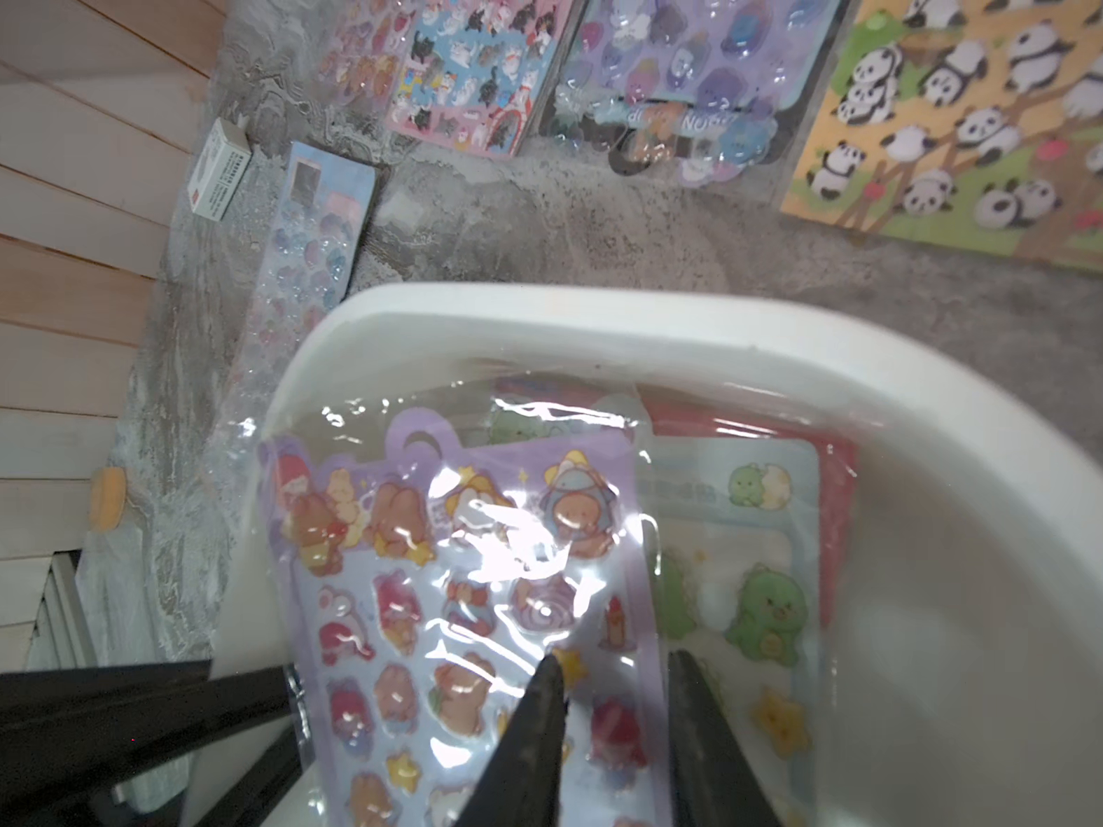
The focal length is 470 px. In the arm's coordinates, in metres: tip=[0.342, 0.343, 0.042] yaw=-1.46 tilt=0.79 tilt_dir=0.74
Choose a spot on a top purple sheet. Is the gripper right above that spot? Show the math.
Top purple sheet: at (448, 582)
Going straight down, the gripper lands at: (623, 682)
Error right in the image ~ -0.033 m
Error up in the image ~ 0.017 m
Image right, in the arm's axes = (cos(yaw), sin(yaw)) = (cos(-1.46), sin(-1.46)) = (0.111, -0.994)
Image up, in the arm's axes = (-sin(yaw), cos(yaw)) = (0.994, 0.111)
Move = error right * image right + error up * image up = -0.033 * (0.111, -0.994) + 0.017 * (0.994, 0.111) = (0.013, 0.035) m
New position = tip + move = (0.342, 0.343) + (0.013, 0.035) = (0.355, 0.378) m
Length of the move = sqrt(0.013**2 + 0.035**2) = 0.037 m
Lined up (within 0.02 m)? 0.037 >= 0.02, so no
